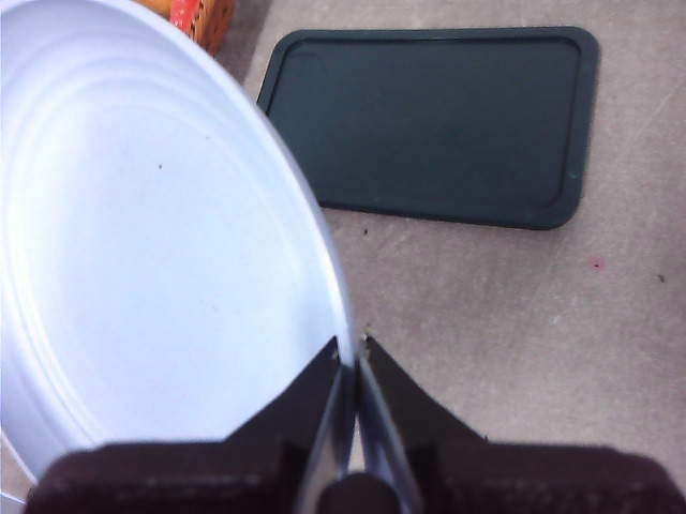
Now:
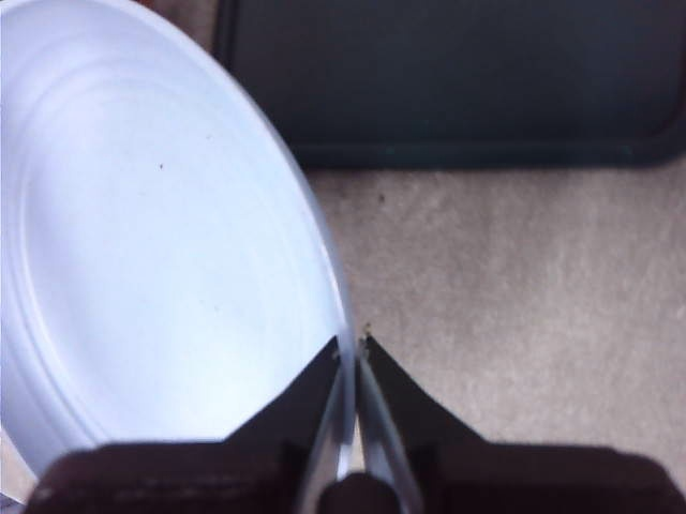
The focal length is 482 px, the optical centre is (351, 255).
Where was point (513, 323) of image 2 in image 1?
[450, 322]
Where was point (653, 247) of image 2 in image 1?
[541, 277]
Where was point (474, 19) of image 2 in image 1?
[440, 128]
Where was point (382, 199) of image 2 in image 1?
[365, 232]
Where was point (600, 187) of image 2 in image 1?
[511, 238]
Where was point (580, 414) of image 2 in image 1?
[490, 386]
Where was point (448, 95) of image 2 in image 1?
[419, 170]
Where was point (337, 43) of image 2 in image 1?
[346, 127]
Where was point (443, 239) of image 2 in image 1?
[406, 262]
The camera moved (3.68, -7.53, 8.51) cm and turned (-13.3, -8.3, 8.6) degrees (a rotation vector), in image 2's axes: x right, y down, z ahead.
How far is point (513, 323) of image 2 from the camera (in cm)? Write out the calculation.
Match in image 1: (450, 322)
Lens distortion: small
Without the rotation = (450, 322) rotated by (13.3, 8.3, -8.6) degrees = (526, 189)
Parallax in y = 189 - 323 = -134 px
Pixels from centre = 189 - 255 = -66 px
Depth = (focal length * move down - pixels from centre * move ahead) / parallax = (482 * (-7.53) - (-66) * 8.51) / (-134) = (-3629.46 - (-561.66)) / (-134) = -3067.8 / (-134) = 22.9 cm
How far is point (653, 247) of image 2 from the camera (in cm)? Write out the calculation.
Match in image 1: (541, 277)
Lens distortion: small
Without the rotation = (541, 277) rotated by (13.3, 8.3, -8.6) degrees = (626, 124)
Parallax in y = 124 - 247 = -123 px
Pixels from centre = 124 - 255 = -131 px
Depth = (focal length * move down - pixels from centre * move ahead) / parallax = (482 * (-7.53) - (-131) * 8.51) / (-123) = (-3629.46 - (-1114.81)) / (-123) = -2514.65 / (-123) = 20.4 cm
